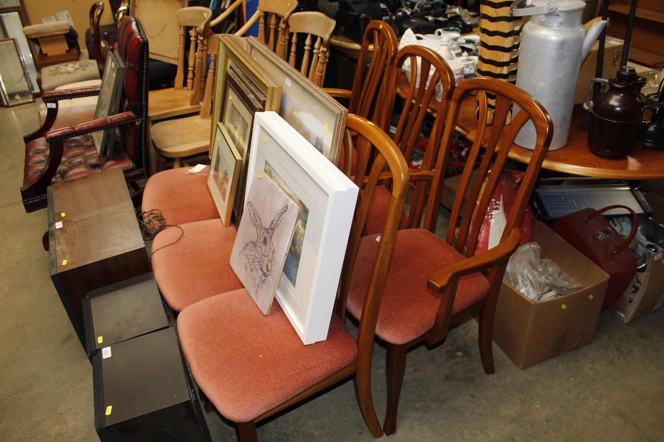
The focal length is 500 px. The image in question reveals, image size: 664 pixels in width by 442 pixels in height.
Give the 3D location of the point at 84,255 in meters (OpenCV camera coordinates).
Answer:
(-0.85, 0.12, 1.71)

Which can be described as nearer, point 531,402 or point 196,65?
point 531,402

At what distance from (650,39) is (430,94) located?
9.95 ft

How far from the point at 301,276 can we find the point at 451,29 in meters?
1.84

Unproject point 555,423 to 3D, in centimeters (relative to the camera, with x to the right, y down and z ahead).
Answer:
(73, 66, 163)

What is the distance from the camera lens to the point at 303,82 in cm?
138

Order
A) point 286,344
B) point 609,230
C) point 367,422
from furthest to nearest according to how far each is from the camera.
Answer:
point 609,230
point 367,422
point 286,344

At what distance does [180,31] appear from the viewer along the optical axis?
9.84 feet

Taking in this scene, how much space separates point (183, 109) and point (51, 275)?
1.39 m

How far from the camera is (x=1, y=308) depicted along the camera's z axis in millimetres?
2178

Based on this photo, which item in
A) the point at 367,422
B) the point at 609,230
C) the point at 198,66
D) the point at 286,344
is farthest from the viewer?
the point at 198,66

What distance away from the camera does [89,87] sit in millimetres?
2643

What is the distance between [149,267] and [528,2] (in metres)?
1.58

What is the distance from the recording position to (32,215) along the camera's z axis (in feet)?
9.13

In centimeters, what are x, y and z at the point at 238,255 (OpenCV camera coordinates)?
(-28, 10, 151)

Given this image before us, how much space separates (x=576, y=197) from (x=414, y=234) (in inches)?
34.9

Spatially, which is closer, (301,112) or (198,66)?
(301,112)

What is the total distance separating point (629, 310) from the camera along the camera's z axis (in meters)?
1.96

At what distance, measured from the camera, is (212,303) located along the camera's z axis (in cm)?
142

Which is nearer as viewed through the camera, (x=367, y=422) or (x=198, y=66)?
(x=367, y=422)

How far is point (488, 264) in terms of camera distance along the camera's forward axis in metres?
1.31

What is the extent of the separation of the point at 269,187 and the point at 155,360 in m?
0.59

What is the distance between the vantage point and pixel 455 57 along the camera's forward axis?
2254mm
